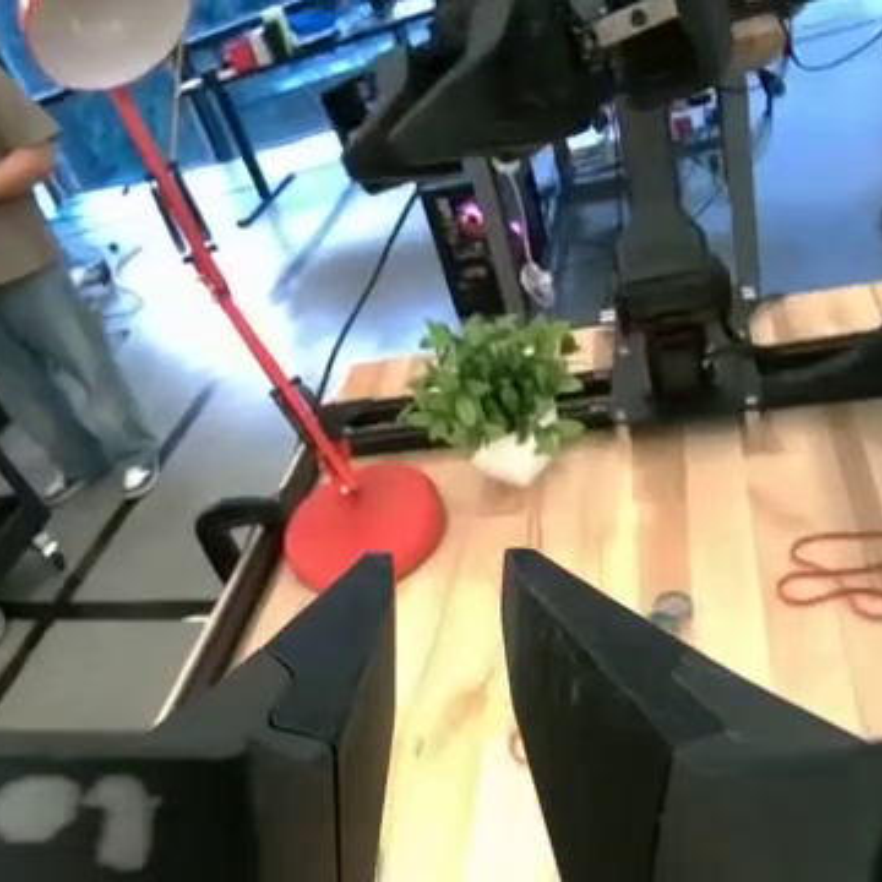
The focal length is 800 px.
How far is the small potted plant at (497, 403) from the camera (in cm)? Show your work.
Physical span ≈ 13.4 cm
Edge pixels: (482, 469), (518, 319)
Apparent span = √((518 - 482)² + (469 - 319)²) = 154 px
Distance = focal length × physical span / apparent span = 800 × 13.4 / 154 = 69.6 cm
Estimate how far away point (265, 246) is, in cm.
439.9
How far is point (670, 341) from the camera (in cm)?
68.2
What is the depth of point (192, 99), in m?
4.931
